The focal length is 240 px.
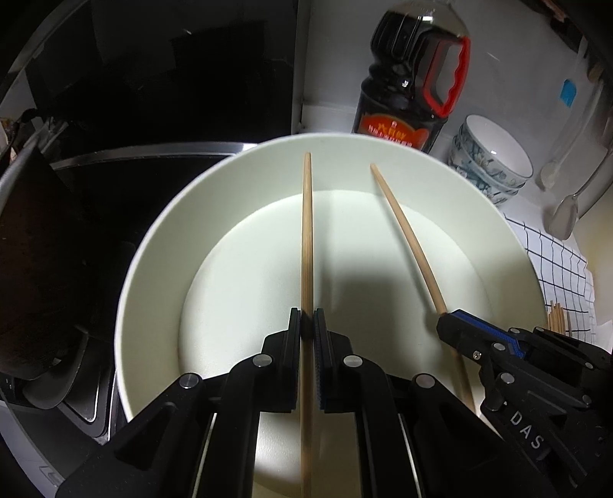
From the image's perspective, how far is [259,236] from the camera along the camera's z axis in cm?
18.5

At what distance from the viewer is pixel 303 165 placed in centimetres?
18.4

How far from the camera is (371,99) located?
0.191 m

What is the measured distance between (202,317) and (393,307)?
13.9 centimetres

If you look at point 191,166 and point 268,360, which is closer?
point 268,360

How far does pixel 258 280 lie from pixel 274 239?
0.036 meters

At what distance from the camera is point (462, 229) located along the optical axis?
187 mm

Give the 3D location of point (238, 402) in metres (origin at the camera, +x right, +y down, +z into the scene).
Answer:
(-0.020, 0.042, 0.057)

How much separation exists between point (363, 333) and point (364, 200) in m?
0.120

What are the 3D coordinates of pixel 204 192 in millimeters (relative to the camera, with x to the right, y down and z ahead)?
(-68, -43, 143)

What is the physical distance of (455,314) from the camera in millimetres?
123

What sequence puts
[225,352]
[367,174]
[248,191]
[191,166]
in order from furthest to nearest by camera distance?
[191,166], [367,174], [248,191], [225,352]

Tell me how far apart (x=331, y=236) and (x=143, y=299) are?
5.74 inches

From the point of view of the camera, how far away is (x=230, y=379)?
0.067 m

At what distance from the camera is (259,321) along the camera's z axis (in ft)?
0.507

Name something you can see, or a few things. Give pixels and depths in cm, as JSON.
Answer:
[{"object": "dark sauce bottle", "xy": [405, 88], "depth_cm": 16.6}]

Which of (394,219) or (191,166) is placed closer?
(394,219)

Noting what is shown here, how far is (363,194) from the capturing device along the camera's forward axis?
21.3 cm
